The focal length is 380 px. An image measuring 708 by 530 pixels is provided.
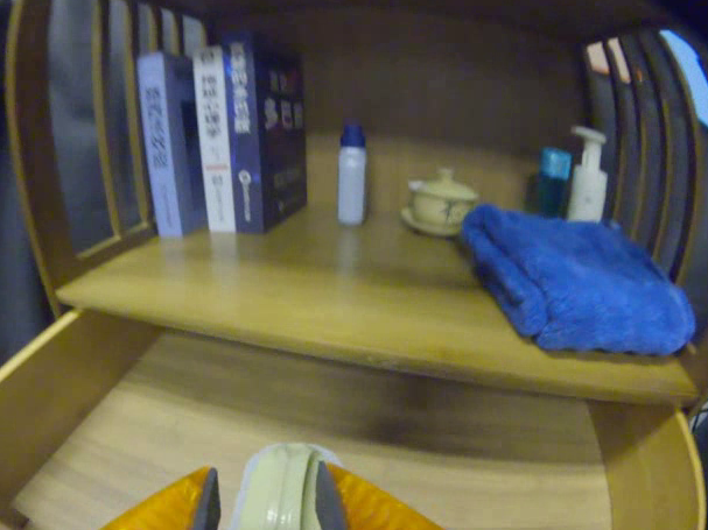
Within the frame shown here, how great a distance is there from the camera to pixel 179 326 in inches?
8.97

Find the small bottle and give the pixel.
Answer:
[351,174]

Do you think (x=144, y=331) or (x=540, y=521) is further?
(x=144, y=331)

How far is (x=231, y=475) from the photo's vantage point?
0.23 metres

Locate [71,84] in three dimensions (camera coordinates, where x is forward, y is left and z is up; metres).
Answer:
(0.422, 0.409, 0.367)

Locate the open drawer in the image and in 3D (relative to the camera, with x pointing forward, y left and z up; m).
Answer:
(61, 407), at (0.224, 0.237, -0.127)

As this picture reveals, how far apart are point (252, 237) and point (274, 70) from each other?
0.22 metres

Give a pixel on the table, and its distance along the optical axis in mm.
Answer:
(329,302), 257 mm

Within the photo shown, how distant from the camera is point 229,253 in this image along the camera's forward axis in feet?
1.10

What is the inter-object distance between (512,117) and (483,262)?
29.1cm

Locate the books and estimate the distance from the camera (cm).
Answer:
[224, 139], 35.1 cm

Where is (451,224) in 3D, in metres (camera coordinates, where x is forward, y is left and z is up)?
(0.398, -0.105, 0.052)

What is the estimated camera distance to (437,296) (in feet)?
0.91

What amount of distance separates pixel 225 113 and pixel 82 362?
11.87 inches

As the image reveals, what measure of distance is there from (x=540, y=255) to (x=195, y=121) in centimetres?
35.6

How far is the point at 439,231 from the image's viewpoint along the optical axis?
1.320 ft

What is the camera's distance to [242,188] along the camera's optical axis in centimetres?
37.2

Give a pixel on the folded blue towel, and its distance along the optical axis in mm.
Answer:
[580, 284], 212 mm

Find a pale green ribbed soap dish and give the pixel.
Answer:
[277,517]

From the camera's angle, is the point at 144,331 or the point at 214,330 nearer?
the point at 214,330

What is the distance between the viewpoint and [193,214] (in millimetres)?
387

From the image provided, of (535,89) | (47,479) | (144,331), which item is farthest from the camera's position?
(535,89)

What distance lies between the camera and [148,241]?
0.36 metres
